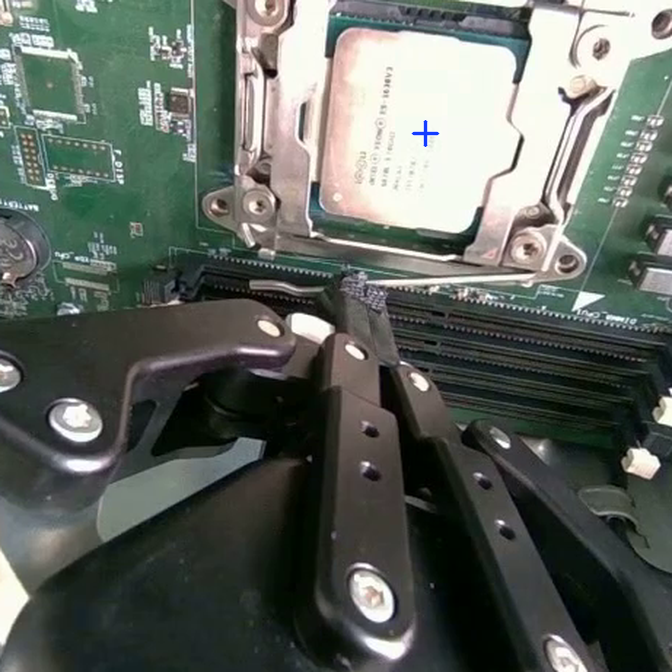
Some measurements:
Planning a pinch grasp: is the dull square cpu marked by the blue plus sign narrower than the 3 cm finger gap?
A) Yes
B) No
B
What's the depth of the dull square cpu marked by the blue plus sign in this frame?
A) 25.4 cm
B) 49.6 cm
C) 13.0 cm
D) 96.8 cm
C
